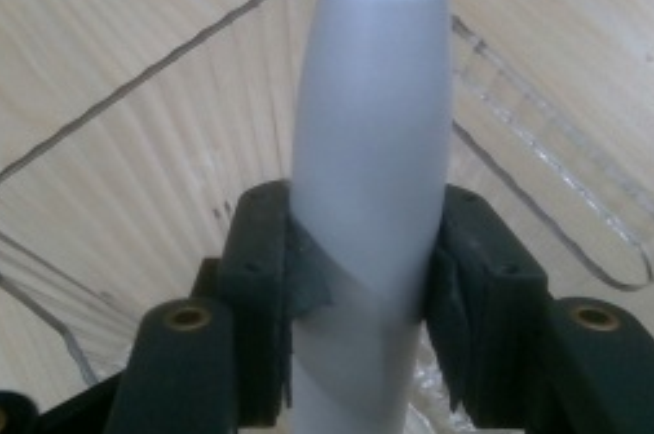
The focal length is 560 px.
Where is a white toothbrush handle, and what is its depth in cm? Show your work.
Position in the image: (368, 176)
Opposite edges: (293, 183), (443, 193)
Size in the image = sqrt((443 - 293)^2 + (193 - 183)^2) = 150 px
True size: about 2.3 cm
Distance from the camera = focal length * true size / size in the image = 560 * 2.3 / 150 = 8.6 cm
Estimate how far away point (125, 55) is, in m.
0.242
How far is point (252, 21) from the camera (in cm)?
24.9
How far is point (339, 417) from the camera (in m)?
0.101
